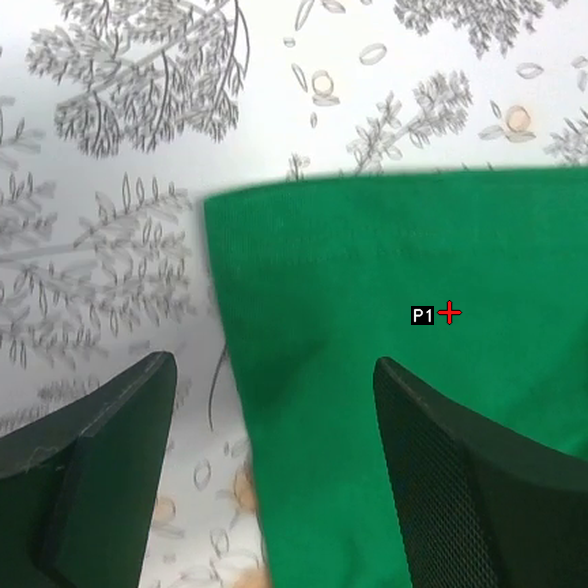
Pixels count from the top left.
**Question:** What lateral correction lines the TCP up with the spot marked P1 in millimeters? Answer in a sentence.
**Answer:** My estimate is 59 mm right.

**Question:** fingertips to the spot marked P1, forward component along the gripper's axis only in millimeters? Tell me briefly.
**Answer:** Looks like 29 mm.

